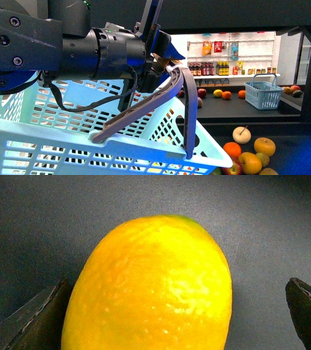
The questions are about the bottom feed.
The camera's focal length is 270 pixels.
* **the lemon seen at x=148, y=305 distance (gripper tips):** 3.1 cm
